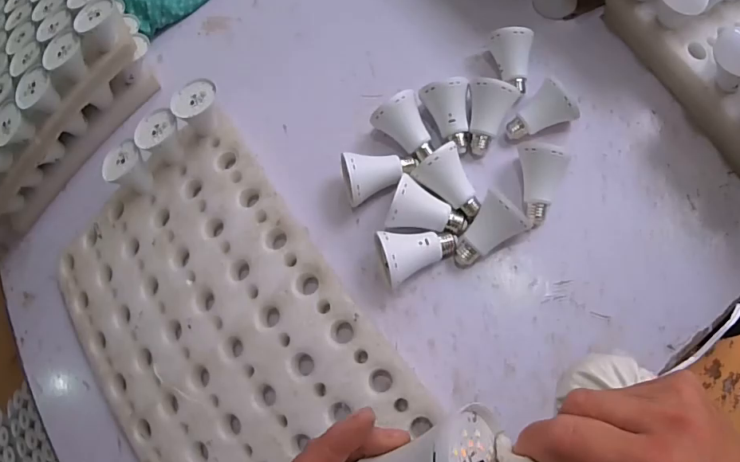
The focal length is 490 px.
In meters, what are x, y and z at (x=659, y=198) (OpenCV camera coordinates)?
(0.363, -0.044, 0.545)

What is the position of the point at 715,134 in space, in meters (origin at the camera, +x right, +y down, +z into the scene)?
(0.443, -0.135, 0.517)

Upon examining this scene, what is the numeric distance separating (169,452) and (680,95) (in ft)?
2.714

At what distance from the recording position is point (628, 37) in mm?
592

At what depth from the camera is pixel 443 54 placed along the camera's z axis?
657 mm

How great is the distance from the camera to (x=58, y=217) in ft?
2.411

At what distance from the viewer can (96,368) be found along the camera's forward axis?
607 millimetres

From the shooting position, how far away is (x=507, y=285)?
55.5 cm

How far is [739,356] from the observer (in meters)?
1.091

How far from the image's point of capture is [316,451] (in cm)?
20.0

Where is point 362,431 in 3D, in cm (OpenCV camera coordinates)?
(-0.6, 8.5, 19.9)

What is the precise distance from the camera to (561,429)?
0.530 feet

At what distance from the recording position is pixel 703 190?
53.2 cm

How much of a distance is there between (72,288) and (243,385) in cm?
33.5
